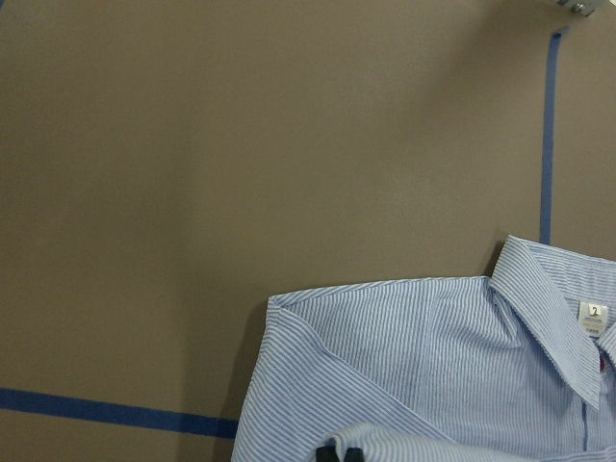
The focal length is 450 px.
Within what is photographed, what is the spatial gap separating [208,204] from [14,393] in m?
0.140

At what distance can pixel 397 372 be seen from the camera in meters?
0.282

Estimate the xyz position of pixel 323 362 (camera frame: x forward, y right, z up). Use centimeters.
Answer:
(26.6, 0.9, -7.6)

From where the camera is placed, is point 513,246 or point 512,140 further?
point 512,140

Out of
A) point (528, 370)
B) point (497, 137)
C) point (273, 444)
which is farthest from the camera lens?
point (497, 137)

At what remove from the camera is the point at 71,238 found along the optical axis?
0.811 feet

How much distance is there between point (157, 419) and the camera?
0.241 m

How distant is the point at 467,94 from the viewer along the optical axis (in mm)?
343

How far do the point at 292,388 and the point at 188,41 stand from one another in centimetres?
22.5

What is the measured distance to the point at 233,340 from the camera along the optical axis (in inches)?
10.25

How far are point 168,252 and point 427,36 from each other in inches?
9.92

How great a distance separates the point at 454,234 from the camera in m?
0.316

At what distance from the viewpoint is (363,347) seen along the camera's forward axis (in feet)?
0.921

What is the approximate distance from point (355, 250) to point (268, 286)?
0.205ft

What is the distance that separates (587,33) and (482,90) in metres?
0.138

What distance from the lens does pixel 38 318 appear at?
235 millimetres

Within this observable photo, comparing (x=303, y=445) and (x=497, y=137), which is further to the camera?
(x=497, y=137)

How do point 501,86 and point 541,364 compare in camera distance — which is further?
point 501,86

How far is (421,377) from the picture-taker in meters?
0.281

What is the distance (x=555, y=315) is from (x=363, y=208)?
0.155 metres

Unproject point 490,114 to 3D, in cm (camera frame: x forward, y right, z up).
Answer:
(34.5, 14.0, 9.2)

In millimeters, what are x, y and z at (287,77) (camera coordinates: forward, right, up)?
(303, -14, 106)

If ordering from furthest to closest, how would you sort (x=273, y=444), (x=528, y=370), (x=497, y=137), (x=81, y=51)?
(x=497, y=137) > (x=528, y=370) > (x=81, y=51) > (x=273, y=444)
